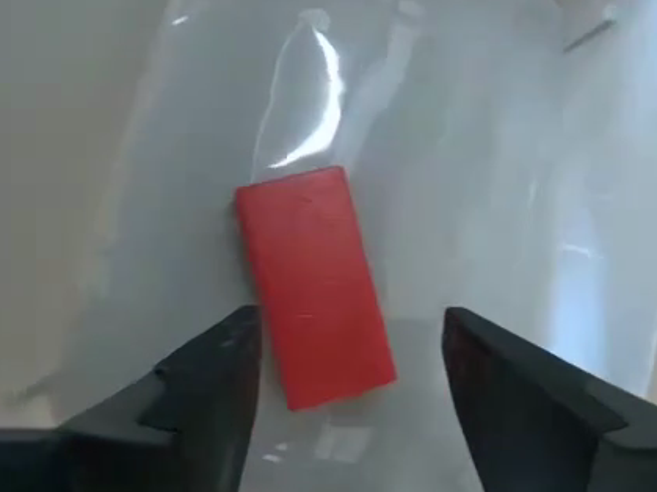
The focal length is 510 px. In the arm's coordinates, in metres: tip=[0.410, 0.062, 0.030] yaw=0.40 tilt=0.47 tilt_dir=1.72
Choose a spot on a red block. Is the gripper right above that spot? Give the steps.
Red block: at (315, 289)
Spot straight below the gripper: (343, 327)
Gap right in the image ≈ -0.008 m
Gap up in the image ≈ 0.010 m
Image right, in the arm's axes = (cos(yaw), sin(yaw)) = (cos(0.40), sin(0.40)) = (0.921, 0.389)
Image up, in the arm's axes = (-sin(yaw), cos(yaw)) = (-0.389, 0.921)
Move = gap right × image right + gap up × image up = -0.008 × (0.921, 0.389) + 0.010 × (-0.389, 0.921) = (-0.011, 0.006) m
New position = tip + move = (0.410, 0.062) + (-0.011, 0.006) = (0.399, 0.068) m
Distance to move = √((-0.011)² + 0.006²) = 0.013 m
Lined up (within 0.02 m)? 0.013 < 0.02, so yes
